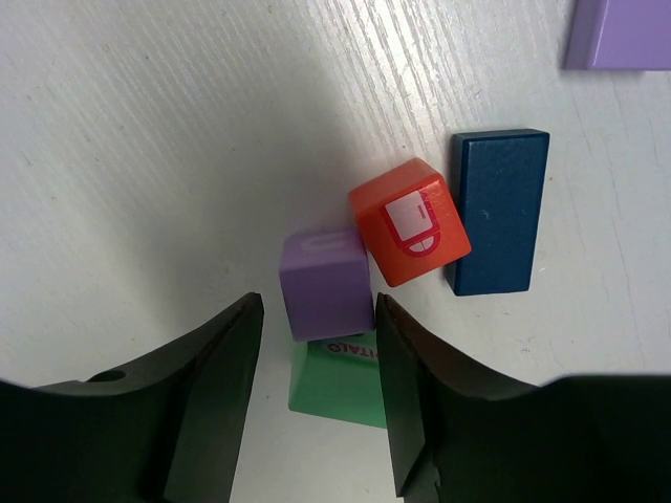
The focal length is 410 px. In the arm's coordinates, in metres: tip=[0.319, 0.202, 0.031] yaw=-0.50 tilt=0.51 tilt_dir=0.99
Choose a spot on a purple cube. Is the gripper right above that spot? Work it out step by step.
Purple cube: at (325, 278)
Spot straight below the gripper: (318, 303)
Offset right in the image ≈ 0.003 m
Offset up in the image ≈ 0.014 m
Image right, in the arm's axes = (cos(yaw), sin(yaw)) = (cos(-0.50), sin(-0.50)) = (0.878, -0.479)
Image up, in the arm's axes = (-sin(yaw), cos(yaw)) = (0.479, 0.878)
Move = offset right * image right + offset up * image up = 0.003 * (0.878, -0.479) + 0.014 * (0.479, 0.878) = (0.009, 0.011) m
New position = tip + move = (0.319, 0.202) + (0.009, 0.011) = (0.328, 0.213) m
Distance to move = sqrt(0.009^2 + 0.011^2) = 0.014 m
Lined up (within 0.02 m)? 0.014 < 0.02, so yes
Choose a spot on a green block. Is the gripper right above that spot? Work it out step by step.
Green block: at (333, 371)
Spot straight below the gripper: (318, 303)
Offset right in the image ≈ 0.006 m
Offset up in the image ≈ -0.025 m
Image right, in the arm's axes = (cos(yaw), sin(yaw)) = (cos(-0.50), sin(-0.50)) = (0.878, -0.479)
Image up, in the arm's axes = (-sin(yaw), cos(yaw)) = (0.479, 0.878)
Move = offset right * image right + offset up * image up = 0.006 * (0.878, -0.479) + (-0.025) * (0.479, 0.878) = (-0.007, -0.025) m
New position = tip + move = (0.319, 0.202) + (-0.007, -0.025) = (0.312, 0.177) m
Distance to move = sqrt((-0.007)^2 + (-0.025)^2) = 0.026 m
Lined up (within 0.02 m)? 0.026 >= 0.02, so no
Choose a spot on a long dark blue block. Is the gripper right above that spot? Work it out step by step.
Long dark blue block: at (499, 165)
Spot straight below the gripper: (318, 303)
Offset right in the image ≈ 0.061 m
Offset up in the image ≈ 0.048 m
Image right, in the arm's axes = (cos(yaw), sin(yaw)) = (cos(-0.50), sin(-0.50)) = (0.878, -0.479)
Image up, in the arm's axes = (-sin(yaw), cos(yaw)) = (0.479, 0.878)
Move = offset right * image right + offset up * image up = 0.061 * (0.878, -0.479) + 0.048 * (0.479, 0.878) = (0.077, 0.013) m
New position = tip + move = (0.319, 0.202) + (0.077, 0.013) = (0.396, 0.215) m
Distance to move = sqrt(0.077^2 + 0.013^2) = 0.078 m
Lined up (within 0.02 m)? 0.078 >= 0.02, so no
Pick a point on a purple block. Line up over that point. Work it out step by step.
Purple block: at (619, 34)
Spot straight below the gripper: (318, 303)
Offset right in the image ≈ 0.092 m
Offset up in the image ≈ 0.089 m
Image right, in the arm's axes = (cos(yaw), sin(yaw)) = (cos(-0.50), sin(-0.50)) = (0.878, -0.479)
Image up, in the arm's axes = (-sin(yaw), cos(yaw)) = (0.479, 0.878)
Move = offset right * image right + offset up * image up = 0.092 * (0.878, -0.479) + 0.089 * (0.479, 0.878) = (0.123, 0.034) m
New position = tip + move = (0.319, 0.202) + (0.123, 0.034) = (0.442, 0.236) m
Distance to move = sqrt(0.123^2 + 0.034^2) = 0.128 m
Lined up already (within 0.02 m)? 0.128 >= 0.02, so no
